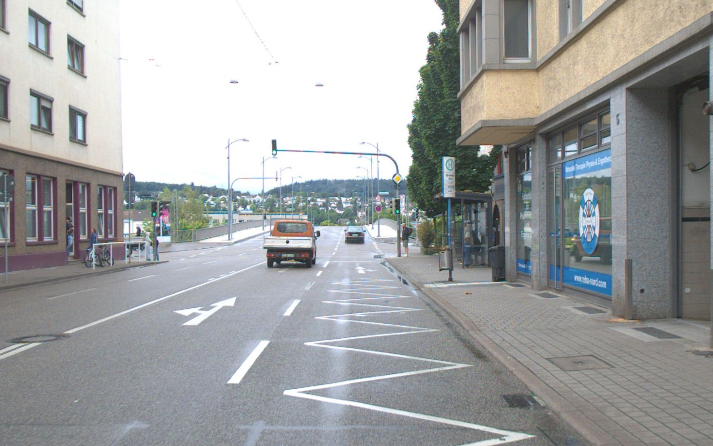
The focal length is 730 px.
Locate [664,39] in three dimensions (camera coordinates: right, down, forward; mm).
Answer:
(4223, -2402, 10020)

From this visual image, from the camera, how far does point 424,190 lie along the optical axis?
41204 mm

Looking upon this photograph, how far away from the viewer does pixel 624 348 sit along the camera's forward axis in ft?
28.8

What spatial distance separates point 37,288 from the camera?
2181 centimetres

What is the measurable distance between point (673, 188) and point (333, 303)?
24.1 ft

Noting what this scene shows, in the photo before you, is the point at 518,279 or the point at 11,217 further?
the point at 11,217

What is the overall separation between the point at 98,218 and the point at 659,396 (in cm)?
3403

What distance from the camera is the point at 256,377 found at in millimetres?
7776

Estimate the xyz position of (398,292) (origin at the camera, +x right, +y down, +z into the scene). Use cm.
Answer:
(108, 169, 1874)

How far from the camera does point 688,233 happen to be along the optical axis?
1129 centimetres

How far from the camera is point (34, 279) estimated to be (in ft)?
79.5

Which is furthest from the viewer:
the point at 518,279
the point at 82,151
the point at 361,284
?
the point at 82,151

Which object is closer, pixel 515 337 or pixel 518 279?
pixel 515 337

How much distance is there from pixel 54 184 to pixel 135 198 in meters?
4.81

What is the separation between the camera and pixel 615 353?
28.1ft

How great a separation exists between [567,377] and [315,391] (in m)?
2.66

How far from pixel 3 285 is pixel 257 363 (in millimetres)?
16424

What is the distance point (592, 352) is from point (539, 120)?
840cm

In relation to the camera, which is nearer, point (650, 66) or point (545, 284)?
point (650, 66)

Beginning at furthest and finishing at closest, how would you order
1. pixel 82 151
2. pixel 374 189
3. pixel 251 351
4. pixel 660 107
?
pixel 374 189 > pixel 82 151 > pixel 660 107 > pixel 251 351

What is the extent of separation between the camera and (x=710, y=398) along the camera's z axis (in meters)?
6.32

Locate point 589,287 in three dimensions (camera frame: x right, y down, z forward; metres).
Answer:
(4.40, 1.15, 13.77)

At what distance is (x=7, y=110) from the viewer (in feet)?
90.2
